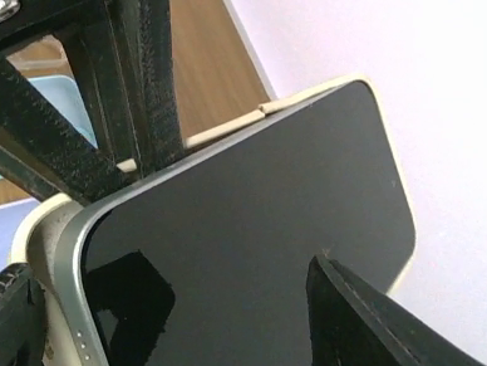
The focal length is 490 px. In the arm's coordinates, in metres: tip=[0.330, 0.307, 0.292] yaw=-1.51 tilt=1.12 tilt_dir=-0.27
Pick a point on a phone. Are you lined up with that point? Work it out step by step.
Phone: at (173, 278)
Where the gripper would land if lowered vertically: (172, 290)
Error right in the picture: about 0.000 m
Error up in the picture: about 0.003 m
Picture right, in the arm's axes = (cos(yaw), sin(yaw)) = (cos(-1.51), sin(-1.51)) = (0.061, -0.998)
Picture up, in the arm's axes = (-sin(yaw), cos(yaw)) = (0.998, 0.061)
Move = error right * picture right + error up * picture up = 0.000 * (0.061, -0.998) + 0.003 * (0.998, 0.061) = (0.003, 0.000) m
Target = tip + move = (0.330, 0.307) + (0.003, 0.000) = (0.333, 0.307) m
Distance to move = sqrt(0.003^2 + 0.000^2) = 0.003 m
Lined up (within 0.02 m)? 0.003 < 0.02, so yes
